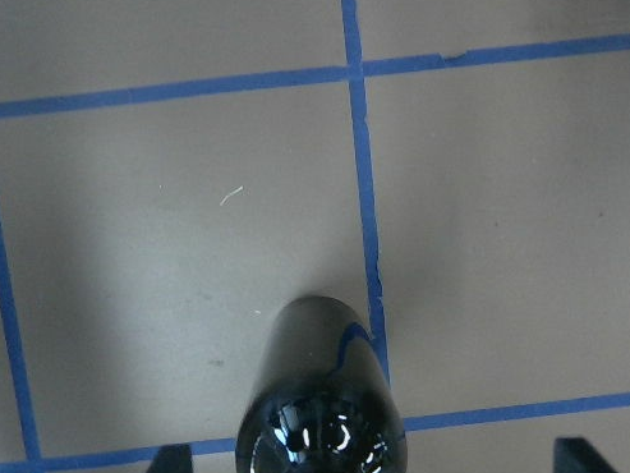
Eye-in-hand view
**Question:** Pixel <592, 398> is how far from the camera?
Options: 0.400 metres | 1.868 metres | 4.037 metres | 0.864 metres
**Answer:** 0.400 metres

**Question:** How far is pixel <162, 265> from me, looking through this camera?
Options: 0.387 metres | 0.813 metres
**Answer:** 0.387 metres

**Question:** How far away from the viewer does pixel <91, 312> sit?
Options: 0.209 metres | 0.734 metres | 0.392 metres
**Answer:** 0.392 metres

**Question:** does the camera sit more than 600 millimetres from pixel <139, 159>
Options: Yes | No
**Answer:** No

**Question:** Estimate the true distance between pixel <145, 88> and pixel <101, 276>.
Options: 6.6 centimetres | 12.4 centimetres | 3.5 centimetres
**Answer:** 12.4 centimetres

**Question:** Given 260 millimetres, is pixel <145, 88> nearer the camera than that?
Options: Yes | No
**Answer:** No

